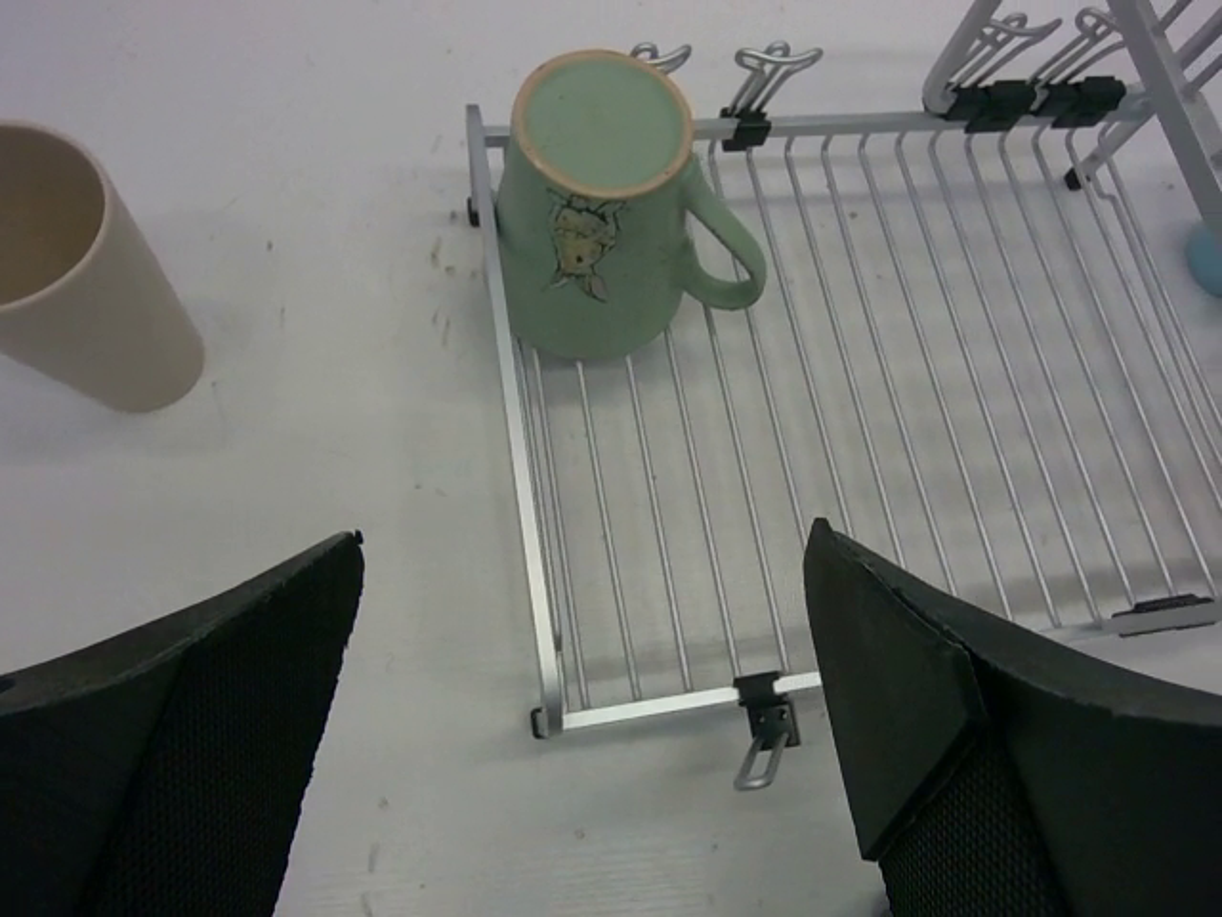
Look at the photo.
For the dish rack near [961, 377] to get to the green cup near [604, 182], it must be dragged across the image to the left.
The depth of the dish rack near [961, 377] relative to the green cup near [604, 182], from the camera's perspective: farther.
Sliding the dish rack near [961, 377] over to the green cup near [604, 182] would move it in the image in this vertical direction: up.
